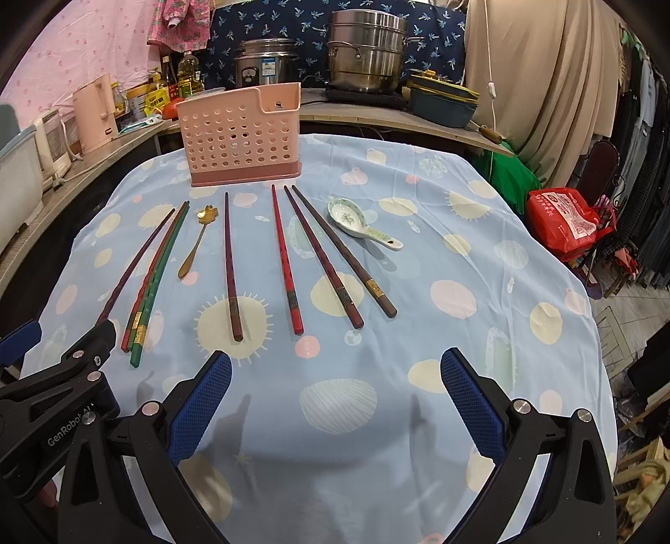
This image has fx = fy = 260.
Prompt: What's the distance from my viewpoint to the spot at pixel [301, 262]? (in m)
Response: 0.247

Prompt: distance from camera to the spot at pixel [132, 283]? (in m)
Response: 0.216

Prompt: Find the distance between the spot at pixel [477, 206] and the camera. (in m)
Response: 0.307

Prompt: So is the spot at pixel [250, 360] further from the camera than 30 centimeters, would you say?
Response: no

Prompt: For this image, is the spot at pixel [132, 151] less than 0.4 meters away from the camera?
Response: no

